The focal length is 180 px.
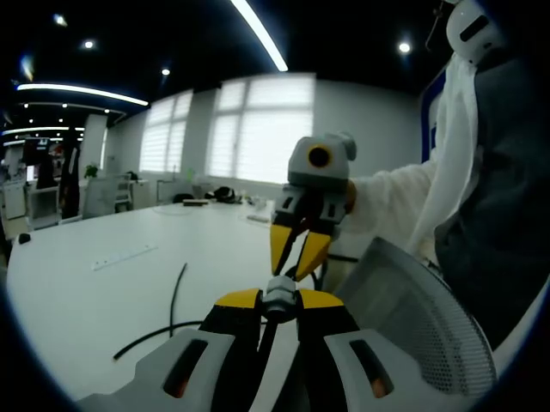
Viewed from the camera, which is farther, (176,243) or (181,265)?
(176,243)

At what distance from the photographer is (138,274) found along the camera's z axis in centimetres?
38.0

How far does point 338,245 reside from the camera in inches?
98.84

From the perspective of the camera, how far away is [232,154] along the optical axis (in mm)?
2657

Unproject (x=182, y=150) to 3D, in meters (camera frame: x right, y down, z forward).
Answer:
(-1.750, -1.045, 2.903)

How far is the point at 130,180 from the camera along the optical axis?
243.7 centimetres

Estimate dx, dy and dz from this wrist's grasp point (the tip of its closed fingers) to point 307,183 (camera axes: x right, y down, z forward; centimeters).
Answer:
(3.3, -8.8, 10.6)

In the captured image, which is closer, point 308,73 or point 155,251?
point 155,251

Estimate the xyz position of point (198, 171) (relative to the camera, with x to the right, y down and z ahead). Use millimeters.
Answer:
(-1362, -619, 2857)

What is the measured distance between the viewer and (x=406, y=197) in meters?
0.27

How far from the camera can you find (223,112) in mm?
2604

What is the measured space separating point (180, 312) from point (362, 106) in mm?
2720

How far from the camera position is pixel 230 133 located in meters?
2.62

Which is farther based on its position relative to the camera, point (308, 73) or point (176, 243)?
point (308, 73)

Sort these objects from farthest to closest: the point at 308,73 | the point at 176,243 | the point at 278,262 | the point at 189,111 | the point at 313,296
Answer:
the point at 189,111
the point at 308,73
the point at 176,243
the point at 278,262
the point at 313,296

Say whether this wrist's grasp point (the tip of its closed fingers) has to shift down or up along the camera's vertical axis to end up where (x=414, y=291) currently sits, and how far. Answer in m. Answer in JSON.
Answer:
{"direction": "down", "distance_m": 0.044}

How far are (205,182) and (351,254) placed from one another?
8.295 feet

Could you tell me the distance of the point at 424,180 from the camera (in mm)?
259

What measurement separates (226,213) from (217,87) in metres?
2.60

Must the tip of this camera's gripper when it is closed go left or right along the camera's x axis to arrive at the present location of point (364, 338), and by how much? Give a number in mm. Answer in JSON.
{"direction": "right", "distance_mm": 32}

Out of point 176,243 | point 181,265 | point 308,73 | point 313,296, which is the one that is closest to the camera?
point 313,296

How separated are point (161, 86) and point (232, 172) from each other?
2.89m

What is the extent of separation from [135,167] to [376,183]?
190.89 inches

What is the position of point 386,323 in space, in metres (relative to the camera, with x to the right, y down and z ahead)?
(0.141, 0.150, 0.169)

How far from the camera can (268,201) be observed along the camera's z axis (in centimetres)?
201.2

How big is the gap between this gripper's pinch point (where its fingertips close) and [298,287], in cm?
40.5

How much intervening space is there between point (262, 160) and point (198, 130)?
135.7cm
